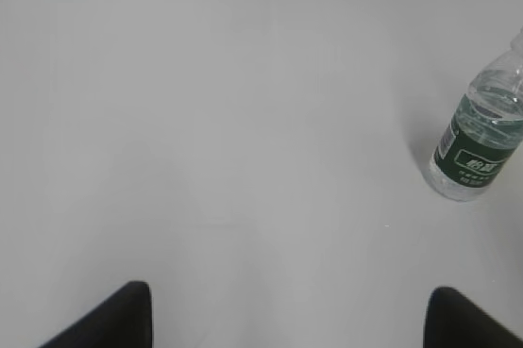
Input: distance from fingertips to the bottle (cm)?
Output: roughly 29.9 cm
